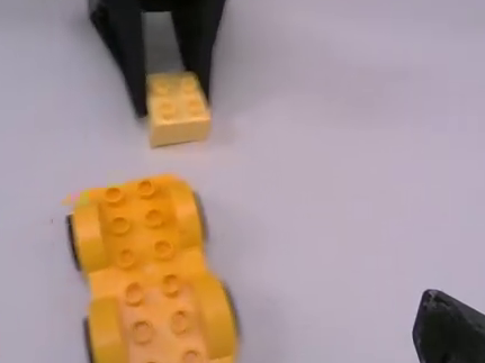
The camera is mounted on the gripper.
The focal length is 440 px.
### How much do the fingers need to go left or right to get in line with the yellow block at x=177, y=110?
left by 1.3 centimeters

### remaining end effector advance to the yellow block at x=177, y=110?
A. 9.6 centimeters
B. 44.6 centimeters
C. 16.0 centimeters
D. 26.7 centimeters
C

